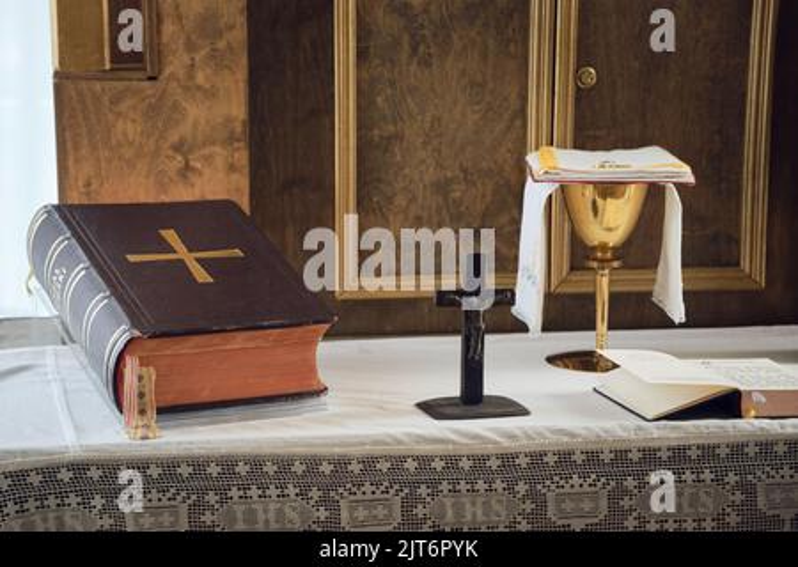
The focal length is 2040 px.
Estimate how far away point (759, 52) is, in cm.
260.3
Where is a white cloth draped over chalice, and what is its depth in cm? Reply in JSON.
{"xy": [598, 172], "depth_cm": 218.5}
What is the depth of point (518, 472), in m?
1.96
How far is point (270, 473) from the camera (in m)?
1.92
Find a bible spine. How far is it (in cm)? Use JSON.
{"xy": [78, 295], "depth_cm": 199.4}
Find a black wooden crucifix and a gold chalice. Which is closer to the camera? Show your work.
Black wooden crucifix: pixel (472, 355), depth: about 201.0 cm
Gold chalice: pixel (605, 245), depth: about 224.6 cm
Comparison: 201.0 < 224.6
Closer to the camera: black wooden crucifix
